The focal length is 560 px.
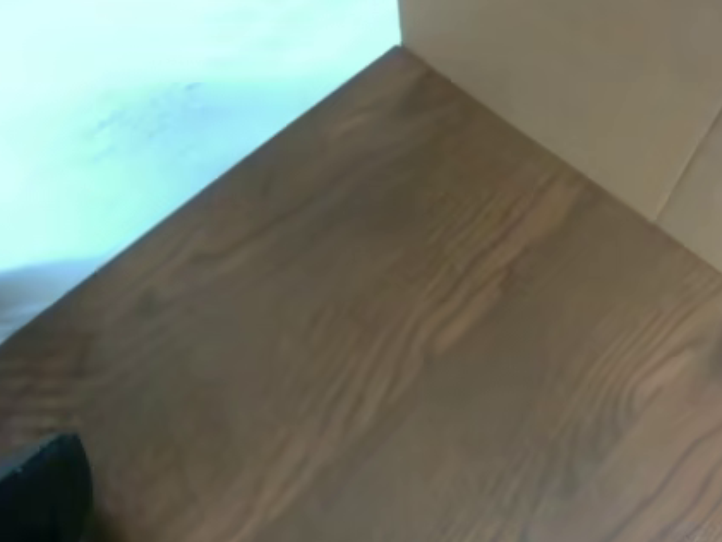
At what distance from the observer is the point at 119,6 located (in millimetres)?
494

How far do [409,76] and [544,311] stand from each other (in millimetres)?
368

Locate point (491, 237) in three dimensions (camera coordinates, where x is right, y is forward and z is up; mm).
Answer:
(147, 615, 37)

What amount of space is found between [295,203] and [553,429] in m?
0.385

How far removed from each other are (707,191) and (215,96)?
1.691ft

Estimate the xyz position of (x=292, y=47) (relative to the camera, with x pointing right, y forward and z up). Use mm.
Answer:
(-76, 649, 255)

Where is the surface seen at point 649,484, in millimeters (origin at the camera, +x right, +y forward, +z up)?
(264, 479, -196)

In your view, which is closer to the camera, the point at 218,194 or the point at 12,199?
the point at 12,199

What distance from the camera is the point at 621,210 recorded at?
603mm

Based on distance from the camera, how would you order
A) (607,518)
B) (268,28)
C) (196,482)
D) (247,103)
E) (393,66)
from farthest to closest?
1. (393,66)
2. (247,103)
3. (268,28)
4. (196,482)
5. (607,518)

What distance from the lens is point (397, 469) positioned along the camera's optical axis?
0.524 m

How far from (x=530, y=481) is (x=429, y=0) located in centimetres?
53.7

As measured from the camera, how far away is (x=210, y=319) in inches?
24.66

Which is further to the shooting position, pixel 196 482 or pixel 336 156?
pixel 336 156

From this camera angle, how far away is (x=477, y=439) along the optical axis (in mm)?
523

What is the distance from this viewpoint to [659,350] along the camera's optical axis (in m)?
0.529

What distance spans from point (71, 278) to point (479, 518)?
0.515 metres

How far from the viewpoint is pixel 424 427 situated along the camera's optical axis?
53.7cm

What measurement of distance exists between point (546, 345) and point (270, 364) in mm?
286

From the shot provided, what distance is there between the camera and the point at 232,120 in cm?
66.6

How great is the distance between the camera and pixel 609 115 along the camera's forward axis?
53.6 centimetres

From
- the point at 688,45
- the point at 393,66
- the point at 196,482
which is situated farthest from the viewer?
the point at 393,66

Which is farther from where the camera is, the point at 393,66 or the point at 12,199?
the point at 393,66
